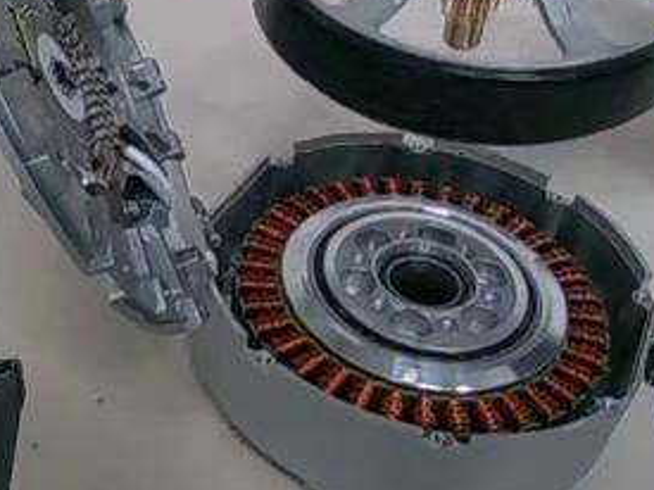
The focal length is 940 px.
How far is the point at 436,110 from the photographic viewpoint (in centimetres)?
15.2

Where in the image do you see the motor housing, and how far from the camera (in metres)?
[424,312], 0.157 metres

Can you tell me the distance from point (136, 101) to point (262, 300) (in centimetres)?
3.8

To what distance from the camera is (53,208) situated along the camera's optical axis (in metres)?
0.103

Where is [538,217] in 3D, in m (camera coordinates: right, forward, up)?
(0.040, 0.184, 0.005)

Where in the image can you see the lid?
[51,53]

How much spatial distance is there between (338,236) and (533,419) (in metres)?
0.045

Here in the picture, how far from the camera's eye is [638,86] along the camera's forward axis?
0.488ft

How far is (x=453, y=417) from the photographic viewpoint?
14.3 centimetres

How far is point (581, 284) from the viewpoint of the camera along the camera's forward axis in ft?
0.562

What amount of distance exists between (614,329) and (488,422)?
0.039 m

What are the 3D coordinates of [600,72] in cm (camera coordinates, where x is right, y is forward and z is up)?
(4.0, 14.4, 2.5)

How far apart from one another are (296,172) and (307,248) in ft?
0.077

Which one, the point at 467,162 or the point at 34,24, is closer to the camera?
the point at 34,24

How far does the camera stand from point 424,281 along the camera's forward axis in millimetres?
170

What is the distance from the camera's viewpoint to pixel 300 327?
0.152 m

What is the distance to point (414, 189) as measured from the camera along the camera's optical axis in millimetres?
184
